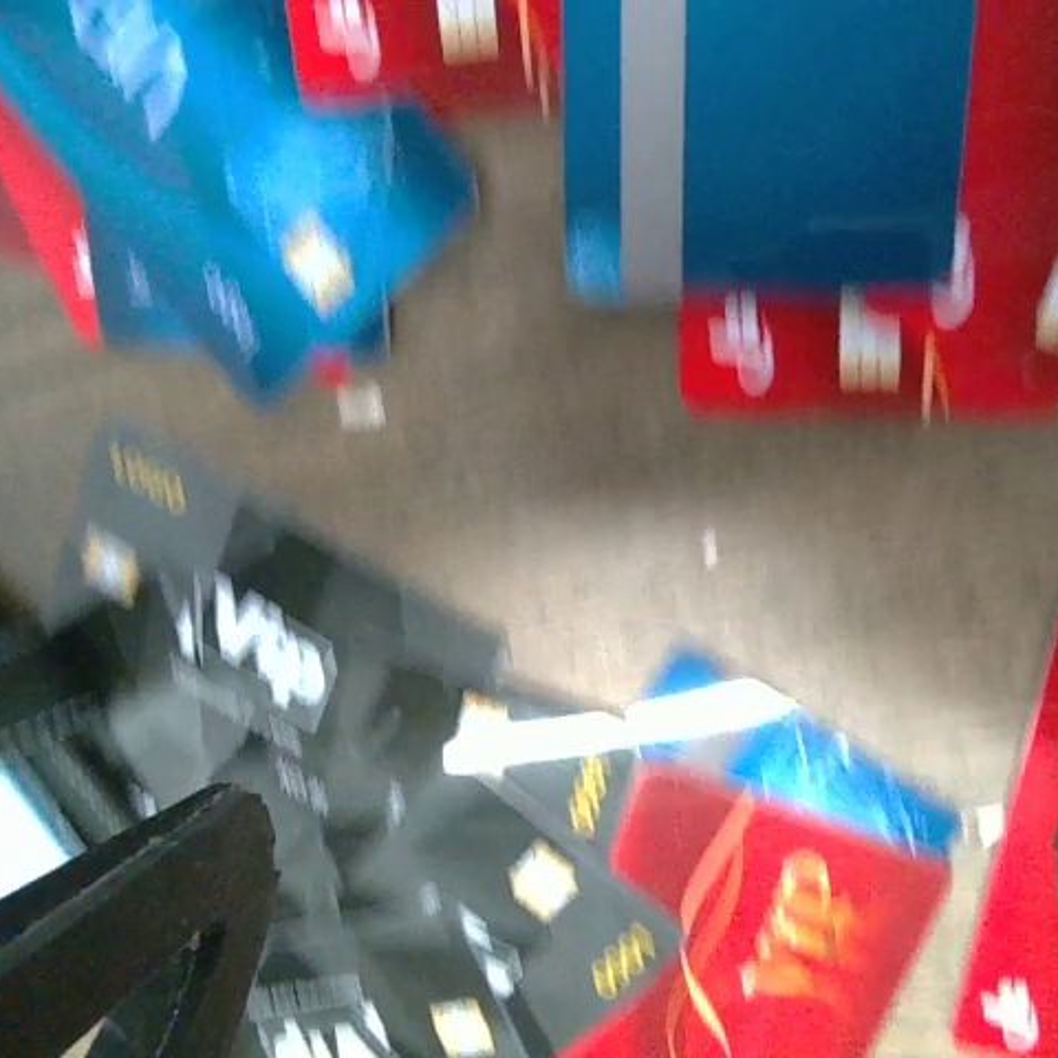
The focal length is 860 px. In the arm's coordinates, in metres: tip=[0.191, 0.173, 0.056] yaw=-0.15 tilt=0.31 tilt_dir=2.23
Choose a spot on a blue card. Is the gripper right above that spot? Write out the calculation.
Blue card: pixel (832, 772)
Spot straight below the gripper: (729, 680)
Gap right in the image: about 0.017 m
Gap up in the image: about -0.015 m
Image right, in the arm's axes = (cos(yaw), sin(yaw)) = (cos(-0.15), sin(-0.15)) = (0.989, -0.149)
Image up, in the arm's axes = (-sin(yaw), cos(yaw)) = (0.149, 0.989)
Move = gap right * image right + gap up * image up = 0.017 * (0.989, -0.149) + (-0.015) * (0.149, 0.989) = (0.015, -0.017) m
Target = tip + move = (0.191, 0.173) + (0.015, -0.017) = (0.206, 0.156) m
Distance to move = sqrt(0.015^2 + (-0.017)^2) = 0.023 m
Lined up (within 0.02 m)? 0.023 >= 0.02, so no
